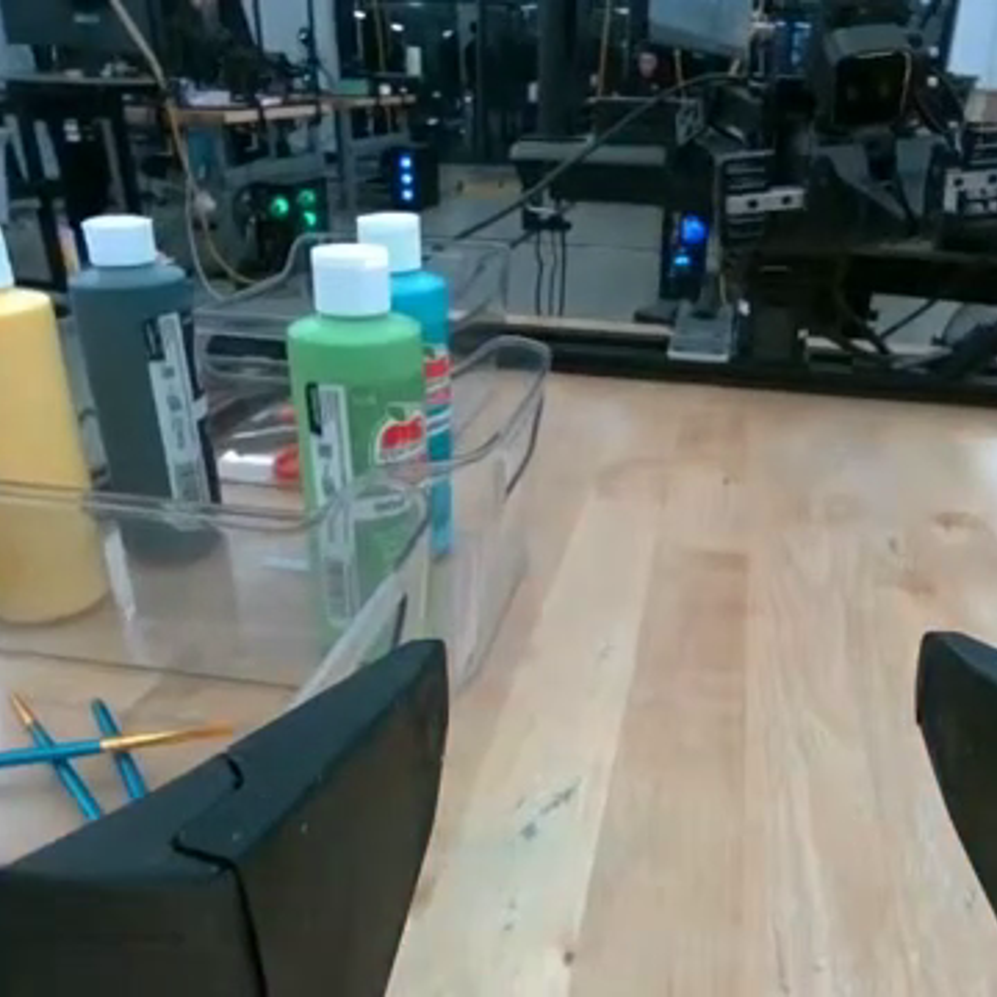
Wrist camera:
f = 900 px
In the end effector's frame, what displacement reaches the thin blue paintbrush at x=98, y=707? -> left 201 mm; down 133 mm; forward 198 mm
